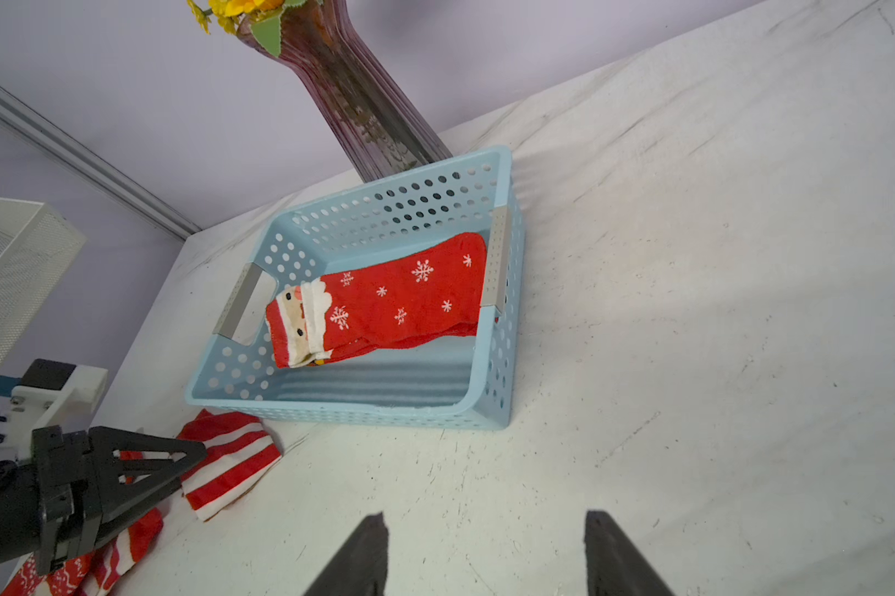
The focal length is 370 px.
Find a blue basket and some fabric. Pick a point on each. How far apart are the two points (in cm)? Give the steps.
Blue basket: pixel (445, 383), depth: about 32.2 cm
Fabric: pixel (408, 301), depth: about 34.3 cm
Offset across the image: about 7.7 cm
Depth offset = 34.3 - 32.2 = 2.1 cm
Total distance = sqrt(offset across the image^2 + depth offset^2) = sqrt(7.7^2 + 2.1^2) = 8.0 cm
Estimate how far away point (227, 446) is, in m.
0.359
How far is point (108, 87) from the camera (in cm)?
52.2
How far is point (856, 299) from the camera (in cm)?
23.1
